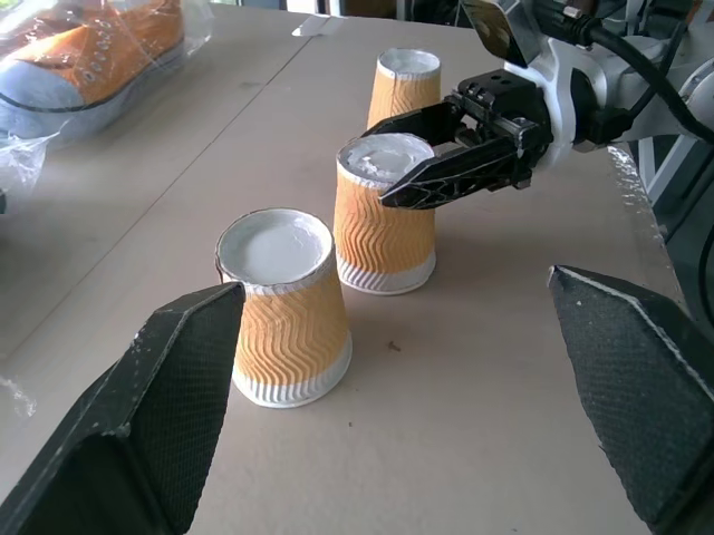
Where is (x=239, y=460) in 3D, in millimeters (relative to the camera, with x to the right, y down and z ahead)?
(-56, 92, 210)

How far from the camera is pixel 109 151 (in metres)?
0.399

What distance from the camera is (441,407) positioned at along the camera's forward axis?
23.3cm

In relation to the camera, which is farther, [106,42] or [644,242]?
[106,42]

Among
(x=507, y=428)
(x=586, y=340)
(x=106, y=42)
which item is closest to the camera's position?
(x=586, y=340)

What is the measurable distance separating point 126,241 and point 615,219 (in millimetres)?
373

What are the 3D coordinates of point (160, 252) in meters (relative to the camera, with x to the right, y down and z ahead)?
(-0.139, -0.012, 0.310)

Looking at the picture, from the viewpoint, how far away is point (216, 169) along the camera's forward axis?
0.384m

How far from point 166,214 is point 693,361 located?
1.128 ft

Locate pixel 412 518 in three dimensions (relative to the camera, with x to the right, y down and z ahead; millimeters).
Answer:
(24, 111, 195)

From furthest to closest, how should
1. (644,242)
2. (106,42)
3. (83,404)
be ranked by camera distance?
(106,42) > (644,242) > (83,404)

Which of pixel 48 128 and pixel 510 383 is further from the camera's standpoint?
pixel 48 128

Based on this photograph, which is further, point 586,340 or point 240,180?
point 240,180

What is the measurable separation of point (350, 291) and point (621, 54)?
196 millimetres

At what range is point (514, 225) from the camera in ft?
1.103

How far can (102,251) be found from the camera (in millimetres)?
310

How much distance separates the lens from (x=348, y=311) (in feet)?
0.909

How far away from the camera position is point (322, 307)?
20.4cm

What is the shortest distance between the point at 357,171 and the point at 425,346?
108mm

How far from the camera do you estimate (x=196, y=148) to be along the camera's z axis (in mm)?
406

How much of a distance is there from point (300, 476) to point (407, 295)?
12.8cm

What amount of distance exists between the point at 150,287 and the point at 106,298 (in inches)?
1.05

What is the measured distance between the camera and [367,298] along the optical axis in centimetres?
28.5
